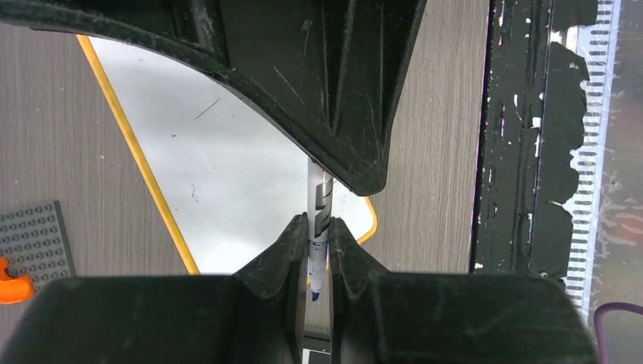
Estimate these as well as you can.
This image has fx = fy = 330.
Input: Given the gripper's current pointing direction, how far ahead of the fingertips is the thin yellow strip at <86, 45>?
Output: 5.8 inches
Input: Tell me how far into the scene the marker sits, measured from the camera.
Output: 4.9 inches
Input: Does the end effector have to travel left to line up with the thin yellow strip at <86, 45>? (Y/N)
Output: Y
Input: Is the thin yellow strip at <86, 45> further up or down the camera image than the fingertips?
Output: up
